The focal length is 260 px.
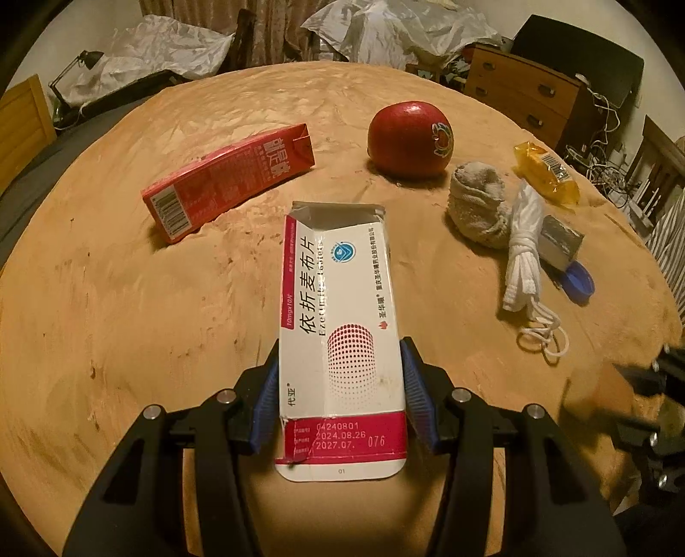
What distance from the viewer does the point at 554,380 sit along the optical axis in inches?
4.34

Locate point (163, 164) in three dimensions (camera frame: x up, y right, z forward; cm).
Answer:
(13.5, -20.7, 22.3)

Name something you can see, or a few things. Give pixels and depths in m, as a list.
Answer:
- white medicine box (338,309): 0.120 m
- tan blanket-covered bed (129,300): 0.118 m

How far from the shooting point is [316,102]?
378 millimetres

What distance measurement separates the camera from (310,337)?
4.31 inches

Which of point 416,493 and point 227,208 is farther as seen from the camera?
point 227,208

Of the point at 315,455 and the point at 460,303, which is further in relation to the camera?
the point at 460,303

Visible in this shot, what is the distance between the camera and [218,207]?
0.513ft

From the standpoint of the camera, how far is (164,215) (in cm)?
13.1

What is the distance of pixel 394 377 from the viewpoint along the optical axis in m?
0.103

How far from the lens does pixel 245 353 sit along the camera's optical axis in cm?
11.0

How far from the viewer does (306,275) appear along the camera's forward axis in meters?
0.124

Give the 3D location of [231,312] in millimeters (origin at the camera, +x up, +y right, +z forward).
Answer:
(-15, -56, 121)

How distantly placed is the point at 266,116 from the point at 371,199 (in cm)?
26.6

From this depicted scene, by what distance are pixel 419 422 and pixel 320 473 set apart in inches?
1.77

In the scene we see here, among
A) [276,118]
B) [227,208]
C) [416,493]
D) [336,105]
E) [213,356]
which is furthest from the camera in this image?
[336,105]

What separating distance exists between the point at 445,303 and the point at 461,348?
0.027 meters
